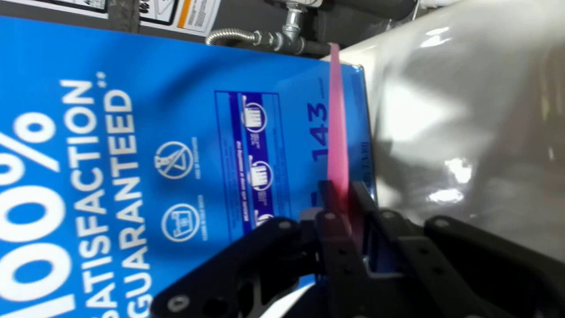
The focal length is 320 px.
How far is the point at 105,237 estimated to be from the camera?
0.141 m

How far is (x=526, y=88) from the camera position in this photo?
19.4 centimetres

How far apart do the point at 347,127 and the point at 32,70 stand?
19.4cm

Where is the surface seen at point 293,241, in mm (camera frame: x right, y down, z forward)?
(3, 29, 116)

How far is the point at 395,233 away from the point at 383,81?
180mm

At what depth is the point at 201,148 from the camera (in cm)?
17.1

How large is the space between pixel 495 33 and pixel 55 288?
269mm

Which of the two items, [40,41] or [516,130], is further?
[516,130]

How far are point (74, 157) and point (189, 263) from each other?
73mm

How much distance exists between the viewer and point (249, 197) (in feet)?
0.620

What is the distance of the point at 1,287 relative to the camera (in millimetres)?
118

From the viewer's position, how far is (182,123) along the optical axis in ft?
0.542

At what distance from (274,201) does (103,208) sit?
94 mm

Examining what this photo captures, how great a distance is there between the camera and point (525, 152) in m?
0.198

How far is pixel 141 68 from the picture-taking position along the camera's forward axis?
154 mm

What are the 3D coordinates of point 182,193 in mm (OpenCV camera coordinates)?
(-52, 16, 164)

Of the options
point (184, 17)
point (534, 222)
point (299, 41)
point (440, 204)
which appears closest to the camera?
point (534, 222)

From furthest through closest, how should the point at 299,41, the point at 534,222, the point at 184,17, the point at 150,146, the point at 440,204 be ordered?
1. the point at 299,41
2. the point at 184,17
3. the point at 440,204
4. the point at 534,222
5. the point at 150,146

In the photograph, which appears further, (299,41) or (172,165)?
(299,41)

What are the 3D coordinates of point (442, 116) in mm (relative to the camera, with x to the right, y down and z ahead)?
(112, -32, 231)

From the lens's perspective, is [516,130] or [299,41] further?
[299,41]

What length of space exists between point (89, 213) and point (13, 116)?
46 millimetres

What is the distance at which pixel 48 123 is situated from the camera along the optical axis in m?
0.130
